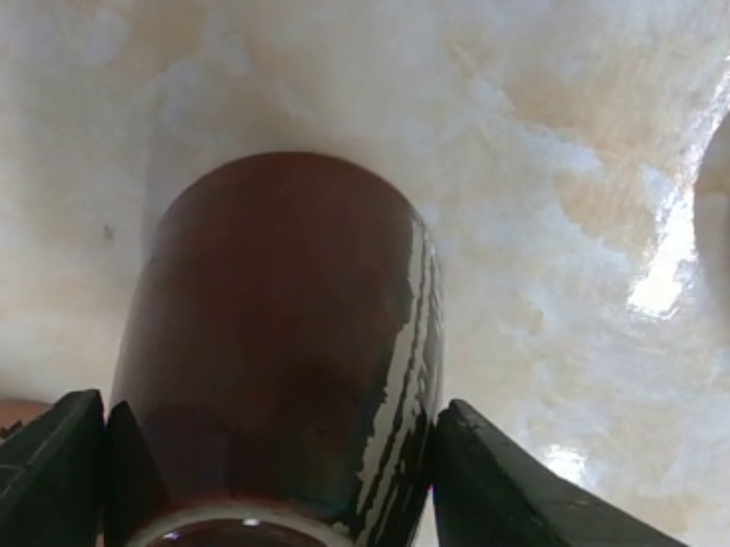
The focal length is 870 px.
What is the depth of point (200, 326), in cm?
13.7
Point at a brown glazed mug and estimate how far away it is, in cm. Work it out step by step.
Pixel: (282, 350)
Edges: (113, 398), (424, 435)
Apparent span = sqrt((424 - 113)^2 + (435 - 398)^2) = 313 px
Physical span ≈ 5.0 cm
Distance = focal length * physical span / apparent span = 870 * 5.0 / 313 = 13.9 cm
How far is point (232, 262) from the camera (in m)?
0.145
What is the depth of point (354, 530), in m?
0.119
